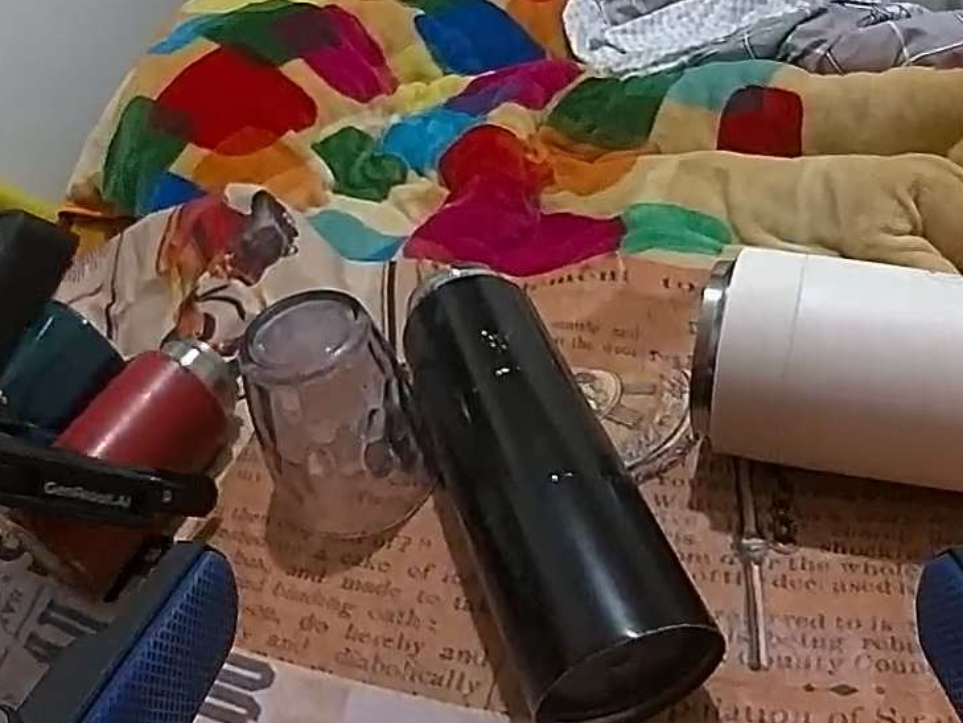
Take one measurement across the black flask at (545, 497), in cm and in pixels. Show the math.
Real span ≈ 5.8 cm
Edges: (468, 541), (618, 456)
Span in the image = sqrt((618 - 468)^2 + (541 - 456)^2) = 172 px
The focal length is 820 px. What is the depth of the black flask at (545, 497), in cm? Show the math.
Distance from the camera = focal length * real span / span in the image = 820 * 5.8 / 172 = 27.7 cm
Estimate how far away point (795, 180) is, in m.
0.64
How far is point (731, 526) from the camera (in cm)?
30.9
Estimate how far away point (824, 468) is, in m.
0.30
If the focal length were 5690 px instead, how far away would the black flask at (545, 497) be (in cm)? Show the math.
Distance from the camera = focal length * real span / span in the image = 5690 * 5.8 / 172 = 191.9 cm
